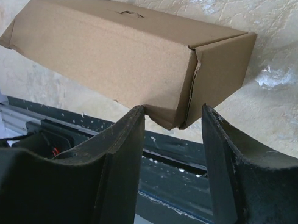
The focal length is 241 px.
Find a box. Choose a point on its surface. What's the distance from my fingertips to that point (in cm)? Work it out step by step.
Where the fingertips would meet: at (173, 110), depth: about 14.9 cm
Box: at (116, 59), depth: about 15.7 cm
Forward = object depth - fingertip depth = 15.7 - 14.9 = 0.8 cm
Right of the fingertips: about -3.8 cm
Down from the fingertips: about -3.2 cm
Straight-line distance = sqrt(forward^2 + right^2 + down^2) = sqrt(0.8^2 + (-3.8)^2 + (-3.2)^2) = 5.0 cm
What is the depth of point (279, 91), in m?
0.20
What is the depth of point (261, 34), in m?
0.19
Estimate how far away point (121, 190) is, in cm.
8.2
